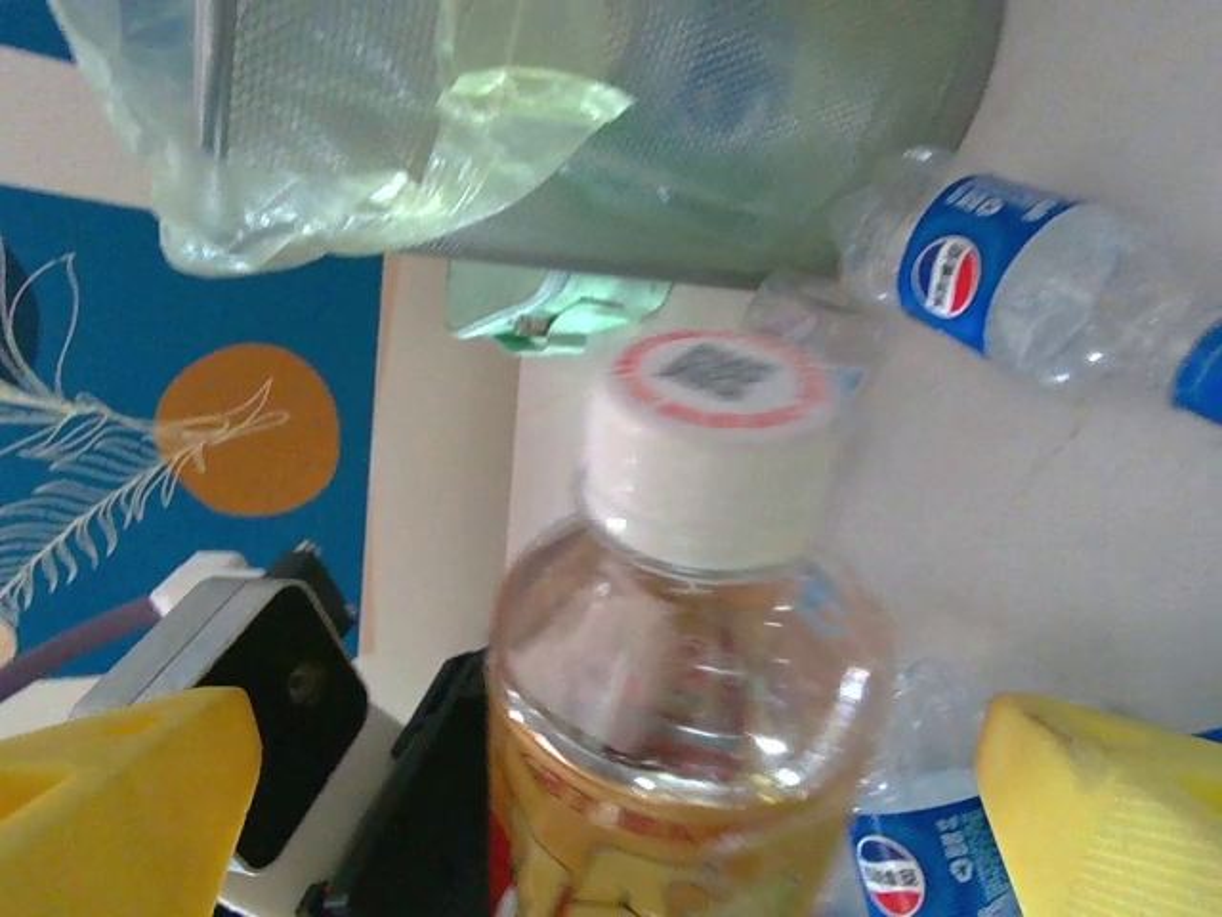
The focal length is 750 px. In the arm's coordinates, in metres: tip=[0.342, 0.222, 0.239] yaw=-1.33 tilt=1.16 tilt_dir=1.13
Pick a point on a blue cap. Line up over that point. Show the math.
Blue cap: pixel (1198, 381)
Going straight down, the gripper lands at: (617, 726)
Offset right in the image: about -0.010 m, ignoring height (the point only appears right of the landing spot because of the viewpoint)
Offset up in the image: about 0.071 m
Image right, in the arm's axes = (cos(yaw), sin(yaw)) = (cos(-1.33), sin(-1.33)) = (0.238, -0.971)
Image up, in the arm's axes = (-sin(yaw), cos(yaw)) = (0.971, 0.238)
Move = offset right * image right + offset up * image up = -0.010 * (0.238, -0.971) + 0.071 * (0.971, 0.238) = (0.067, 0.027) m
New position = tip + move = (0.342, 0.222) + (0.067, 0.027) = (0.409, 0.249) m
Length of the move = sqrt(0.067^2 + 0.027^2) = 0.072 m
Lined up to begin with (within 0.02 m)? 0.072 >= 0.02, so no
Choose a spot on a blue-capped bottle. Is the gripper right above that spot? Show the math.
Blue-capped bottle: pixel (1054, 285)
Going straight down, the gripper lands at: (617, 726)
Offset right in the image: about -0.038 m, ignoring height (the point only appears right of the landing spot because of the viewpoint)
Offset up in the image: about 0.104 m
Image right, in the arm's axes = (cos(yaw), sin(yaw)) = (cos(-1.33), sin(-1.33)) = (0.238, -0.971)
Image up, in the arm's axes = (-sin(yaw), cos(yaw)) = (0.971, 0.238)
Move = offset right * image right + offset up * image up = -0.038 * (0.238, -0.971) + 0.104 * (0.971, 0.238) = (0.092, 0.062) m
New position = tip + move = (0.342, 0.222) + (0.092, 0.062) = (0.434, 0.284) m
Length of the move = sqrt(0.092^2 + 0.062^2) = 0.111 m
Lined up (within 0.02 m)? 0.111 >= 0.02, so no
